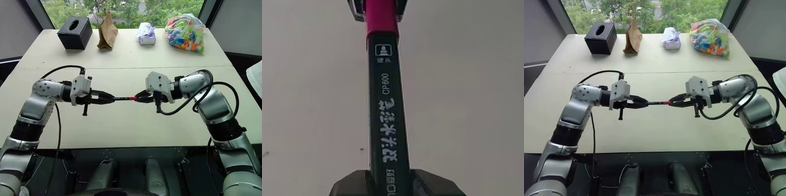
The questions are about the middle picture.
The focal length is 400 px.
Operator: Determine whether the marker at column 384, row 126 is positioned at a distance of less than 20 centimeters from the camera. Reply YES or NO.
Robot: YES
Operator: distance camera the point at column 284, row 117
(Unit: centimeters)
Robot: 27.0 centimeters
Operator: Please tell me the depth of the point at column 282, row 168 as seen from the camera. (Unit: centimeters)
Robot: 23.7 centimeters
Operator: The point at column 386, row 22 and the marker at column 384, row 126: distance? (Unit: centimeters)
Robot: 4.0 centimeters
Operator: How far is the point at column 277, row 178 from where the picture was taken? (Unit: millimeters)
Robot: 232 millimeters
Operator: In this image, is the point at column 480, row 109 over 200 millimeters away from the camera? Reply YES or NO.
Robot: YES
